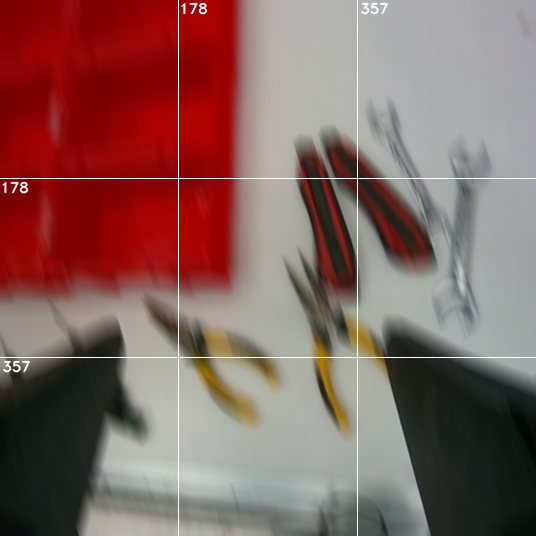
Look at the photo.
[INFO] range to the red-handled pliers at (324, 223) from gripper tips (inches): 11.4
